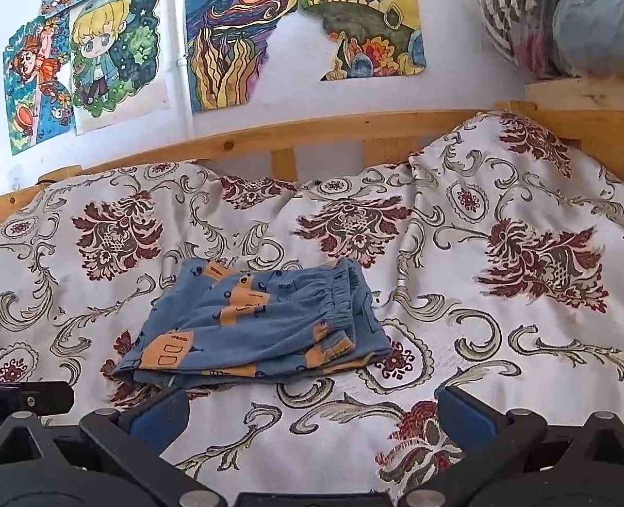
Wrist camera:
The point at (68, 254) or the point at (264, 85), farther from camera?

point at (264, 85)

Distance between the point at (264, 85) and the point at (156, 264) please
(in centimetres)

49

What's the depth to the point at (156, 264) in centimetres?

52

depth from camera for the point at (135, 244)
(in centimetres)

54

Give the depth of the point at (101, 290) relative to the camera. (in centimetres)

46

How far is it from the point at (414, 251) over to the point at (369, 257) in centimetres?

6

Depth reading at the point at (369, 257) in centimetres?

48

